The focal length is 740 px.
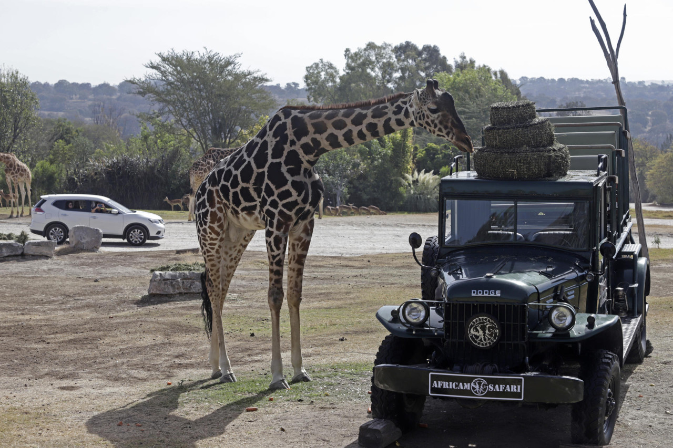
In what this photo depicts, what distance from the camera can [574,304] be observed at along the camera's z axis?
7.15m

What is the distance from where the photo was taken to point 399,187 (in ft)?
161

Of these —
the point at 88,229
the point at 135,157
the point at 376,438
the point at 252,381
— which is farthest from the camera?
the point at 135,157

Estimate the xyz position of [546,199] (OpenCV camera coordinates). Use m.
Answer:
(2.12, -0.24, 7.50)

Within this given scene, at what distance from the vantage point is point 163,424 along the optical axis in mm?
7230

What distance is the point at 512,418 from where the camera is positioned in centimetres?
722

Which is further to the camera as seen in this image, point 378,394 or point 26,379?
point 26,379

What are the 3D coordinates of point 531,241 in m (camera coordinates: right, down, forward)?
(1.99, 0.18, 7.57)

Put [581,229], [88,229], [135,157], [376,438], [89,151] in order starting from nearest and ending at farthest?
[376,438] → [581,229] → [88,229] → [135,157] → [89,151]

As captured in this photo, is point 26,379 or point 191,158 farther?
point 191,158

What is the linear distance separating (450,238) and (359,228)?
25.1 m

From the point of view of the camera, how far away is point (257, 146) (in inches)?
361

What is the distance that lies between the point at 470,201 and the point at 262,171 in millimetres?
2594

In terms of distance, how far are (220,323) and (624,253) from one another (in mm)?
5221

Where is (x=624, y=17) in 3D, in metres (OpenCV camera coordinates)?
(7.53, -5.39, 19.38)

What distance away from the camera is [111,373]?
9.51m

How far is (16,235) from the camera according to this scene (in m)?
21.1

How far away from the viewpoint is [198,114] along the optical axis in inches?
2168

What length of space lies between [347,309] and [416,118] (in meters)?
6.40

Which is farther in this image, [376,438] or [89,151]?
[89,151]

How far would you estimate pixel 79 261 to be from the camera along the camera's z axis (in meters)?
20.2

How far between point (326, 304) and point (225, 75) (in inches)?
1673

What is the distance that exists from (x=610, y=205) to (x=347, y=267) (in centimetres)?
1217
